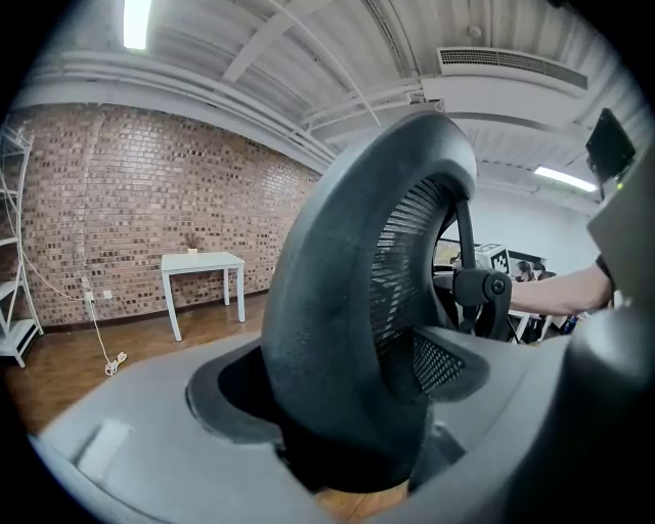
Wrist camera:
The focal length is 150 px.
In this image, is the point at (393, 293) over 0.09 m away from the camera? Answer: Yes.
depth from camera for the point at (189, 200)
Report lengths in meters. A rough figure will do. Answer: 1.39 m.
Depth reading at the point at (332, 345), in meters? A rough figure will do. Answer: 0.07 m.
Distance of the point at (393, 293) relative to the point at (312, 253), in meters? A rough figure will do. Answer: 0.08 m.
what depth is the point at (338, 367) at
Report lengths in meters. A rough figure will do. Answer: 0.07 m.
If I'm looking through this camera, how far away is the point at (329, 369), in meters? A rough figure will do. Answer: 0.07 m.
From this vantage point, how far off is the point at (325, 339), in meters? A rough figure will do. Answer: 0.07 m.
i need the depth for the point at (312, 253)
Report lengths in meters. A rough figure will do. Answer: 0.07 m.
